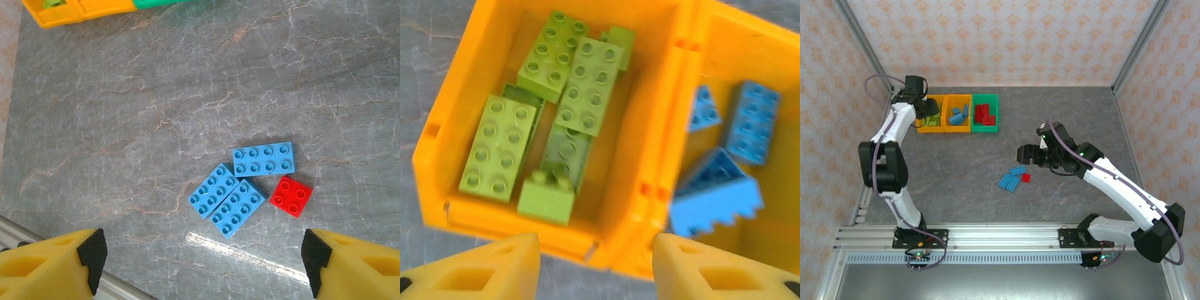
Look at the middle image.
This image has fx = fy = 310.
Tell me whether the jaws would still fall short of the lime legos seen at (589,87) once pushed 6cm along their axis. Write 1 for yes and 0 for no. Answer: 1
Please check if the fingers are aligned to the orange bin seen at (444,119) within 5cm. Write 1 for yes and 0 for no. Answer: 0
In the wrist view, how should the gripper be shifted to sit in line with the lime legos seen at (589,87) in cm? Answer: 0.5cm to the left, then 0.9cm up
How far forward along the gripper's pointing direction does the orange bin seen at (444,119) sit relative to the gripper's fingertips in cm? Answer: approximately 6.9cm
